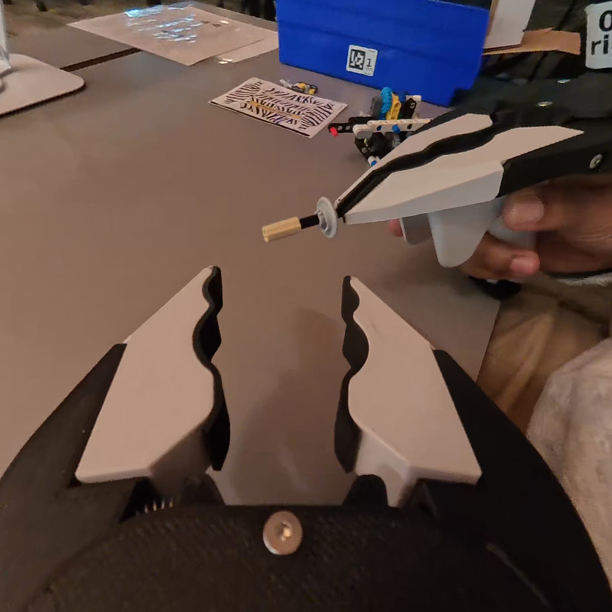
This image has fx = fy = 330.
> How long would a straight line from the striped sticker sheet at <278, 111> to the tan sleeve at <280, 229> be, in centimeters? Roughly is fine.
Roughly 34 centimetres
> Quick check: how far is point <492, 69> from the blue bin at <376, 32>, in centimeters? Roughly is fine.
Roughly 18 centimetres
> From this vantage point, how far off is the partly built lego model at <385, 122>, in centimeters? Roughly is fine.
Roughly 33 centimetres
